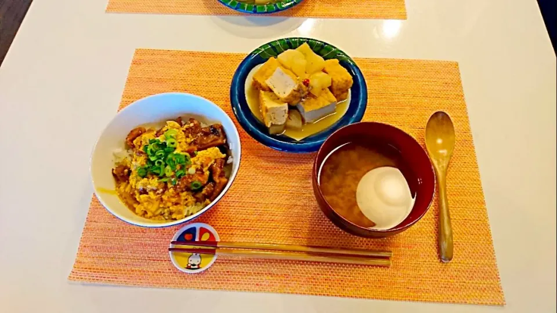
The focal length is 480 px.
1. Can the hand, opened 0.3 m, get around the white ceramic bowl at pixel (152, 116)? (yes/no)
yes
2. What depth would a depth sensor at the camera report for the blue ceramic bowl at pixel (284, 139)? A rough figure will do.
0.51 m
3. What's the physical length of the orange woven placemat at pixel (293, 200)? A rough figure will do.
0.40 m
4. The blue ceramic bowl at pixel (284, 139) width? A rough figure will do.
0.15 m
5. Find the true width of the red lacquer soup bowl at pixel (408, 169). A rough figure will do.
0.12 m
